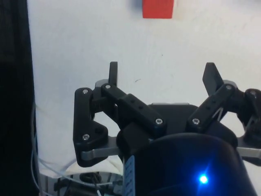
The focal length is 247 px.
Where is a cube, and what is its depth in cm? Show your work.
Position in the image: (158, 9)
Edge pixels: (142, 9), (173, 9)
Span in the image = 173 - 142 = 31 px
Real span ≈ 5.0 cm
Distance from the camera = focal length * real span / span in the image = 247 * 5.0 / 31 = 39.8 cm
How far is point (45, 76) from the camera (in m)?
0.56
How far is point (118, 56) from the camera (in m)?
0.52
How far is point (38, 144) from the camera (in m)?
0.71
